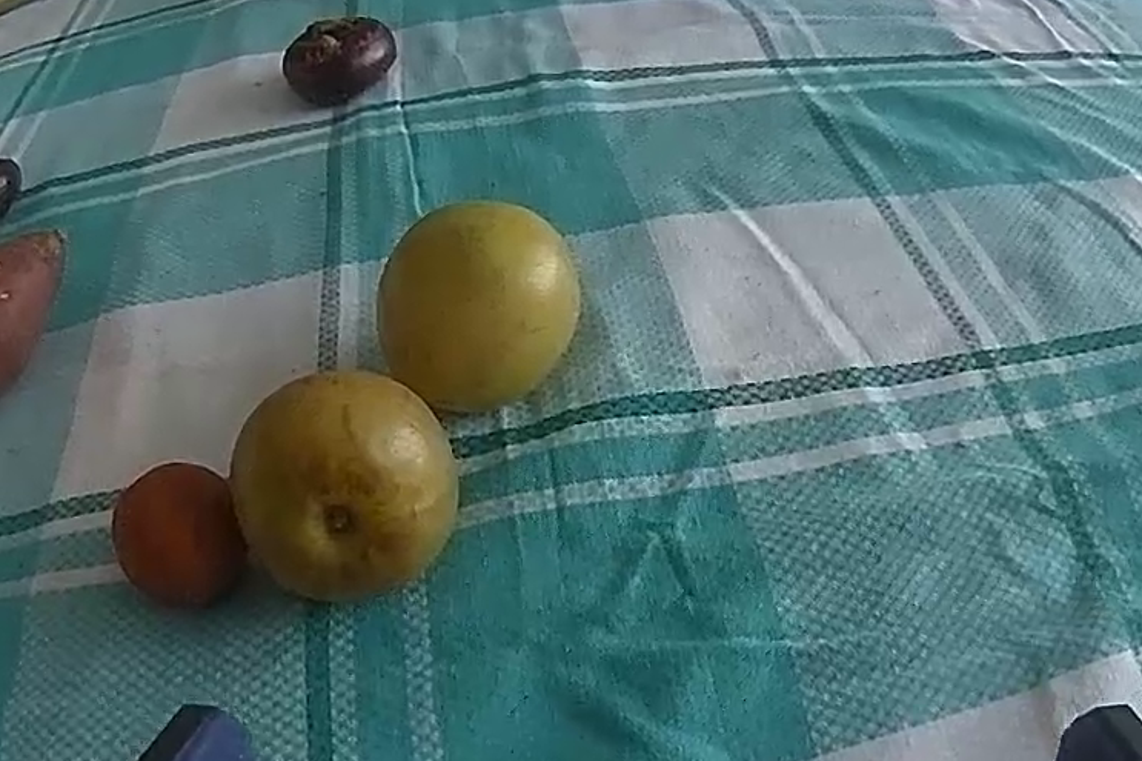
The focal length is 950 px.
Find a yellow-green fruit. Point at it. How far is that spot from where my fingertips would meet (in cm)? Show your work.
Where the fingertips would meet: at (659, 700), depth ≈ 12.9 cm
Yellow-green fruit: at (478, 288), depth ≈ 21.0 cm
Forward = object depth − fingertip depth = 21.0 − 12.9 = 8.1 cm
Right of the fingertips ≈ -4.0 cm
Down from the fingertips ≈ -7.1 cm
Straight-line distance = √(forward² + right² + down²) = √(8.1² + (-4.0)² + (-7.1)²) = 11.5 cm
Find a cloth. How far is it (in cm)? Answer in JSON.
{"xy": [1059, 329], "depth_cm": 25.7}
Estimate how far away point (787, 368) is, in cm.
24.3
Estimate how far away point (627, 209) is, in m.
0.290
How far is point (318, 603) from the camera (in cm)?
19.6
